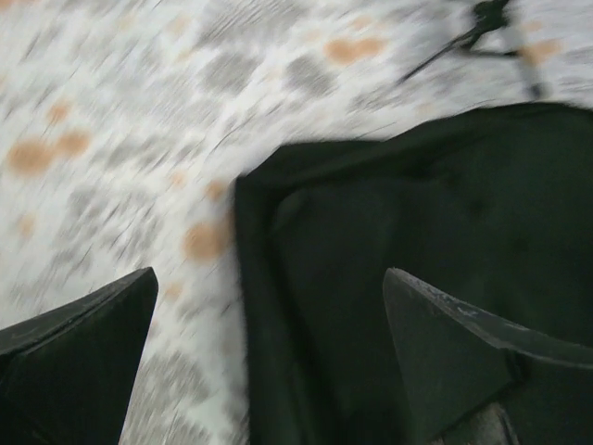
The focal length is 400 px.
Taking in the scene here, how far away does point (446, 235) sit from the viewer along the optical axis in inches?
10.82

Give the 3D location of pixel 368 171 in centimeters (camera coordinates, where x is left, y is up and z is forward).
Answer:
(-5.7, 4.1, 32.7)

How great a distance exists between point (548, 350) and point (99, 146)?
395 mm

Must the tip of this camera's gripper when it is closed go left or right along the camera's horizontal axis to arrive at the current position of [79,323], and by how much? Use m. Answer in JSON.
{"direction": "left", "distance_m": 0.038}

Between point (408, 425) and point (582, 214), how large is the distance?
0.240 metres

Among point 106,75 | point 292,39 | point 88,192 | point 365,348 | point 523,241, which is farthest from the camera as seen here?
point 292,39

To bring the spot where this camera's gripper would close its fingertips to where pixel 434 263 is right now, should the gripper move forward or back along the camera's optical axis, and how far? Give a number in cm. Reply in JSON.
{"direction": "forward", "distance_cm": 11.9}

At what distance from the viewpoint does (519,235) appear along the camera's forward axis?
31.3 centimetres

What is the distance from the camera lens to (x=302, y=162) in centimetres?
34.7

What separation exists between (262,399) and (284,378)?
20mm

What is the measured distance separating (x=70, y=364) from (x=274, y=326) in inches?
8.25

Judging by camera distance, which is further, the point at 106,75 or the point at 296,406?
the point at 106,75

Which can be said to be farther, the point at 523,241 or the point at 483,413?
the point at 523,241

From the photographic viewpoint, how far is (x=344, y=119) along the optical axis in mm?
450

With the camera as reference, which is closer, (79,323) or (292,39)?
(79,323)

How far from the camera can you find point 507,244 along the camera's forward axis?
300mm

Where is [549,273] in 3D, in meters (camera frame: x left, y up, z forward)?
(-0.192, -0.038, 0.313)

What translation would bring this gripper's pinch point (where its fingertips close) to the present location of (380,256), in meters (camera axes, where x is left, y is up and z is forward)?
(-0.069, -0.003, 0.131)

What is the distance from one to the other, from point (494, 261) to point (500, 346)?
21.9 centimetres

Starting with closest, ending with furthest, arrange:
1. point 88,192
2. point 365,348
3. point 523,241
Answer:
point 365,348
point 523,241
point 88,192

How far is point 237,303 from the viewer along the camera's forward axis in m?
0.351

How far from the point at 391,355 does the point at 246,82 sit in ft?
1.061

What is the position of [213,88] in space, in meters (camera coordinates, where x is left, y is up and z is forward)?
(0.090, 0.145, 0.427)

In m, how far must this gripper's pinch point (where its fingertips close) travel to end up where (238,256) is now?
0.170

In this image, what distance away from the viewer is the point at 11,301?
310 millimetres

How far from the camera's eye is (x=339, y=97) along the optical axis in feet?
1.506

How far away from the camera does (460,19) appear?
1.812 feet
